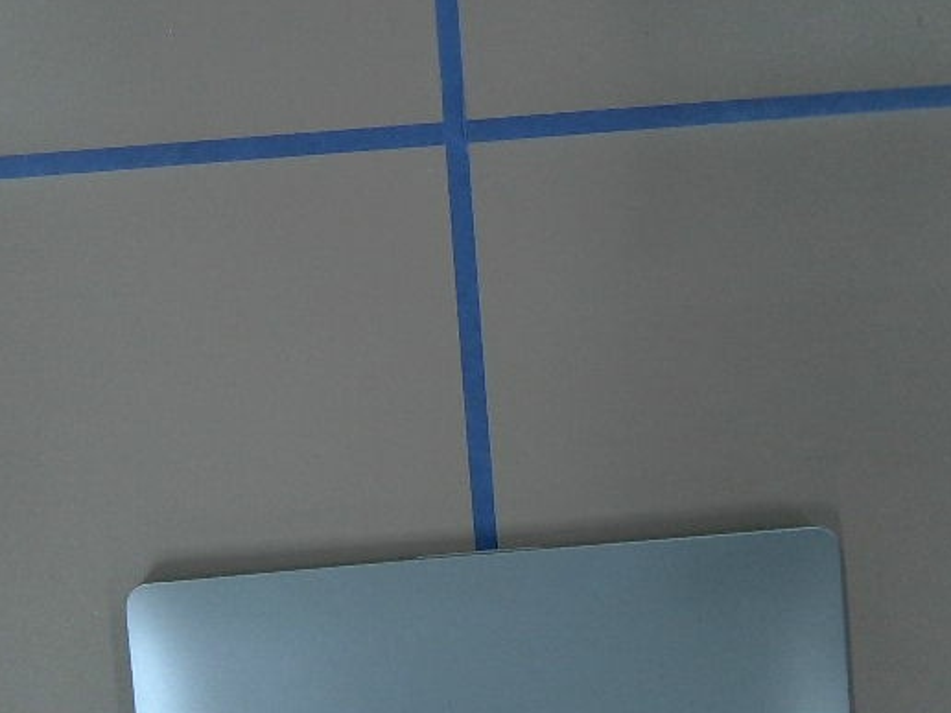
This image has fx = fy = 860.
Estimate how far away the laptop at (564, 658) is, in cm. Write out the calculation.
Real span ≈ 30.3 cm
Opposite edges: (131, 658), (846, 658)
Span in the image = 846 - 131 = 715 px
Distance = focal length * real span / span in the image = 860 * 30.3 / 715 = 36.4 cm
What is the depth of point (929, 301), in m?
0.370
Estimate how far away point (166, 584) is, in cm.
36.2
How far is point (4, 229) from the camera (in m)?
0.373
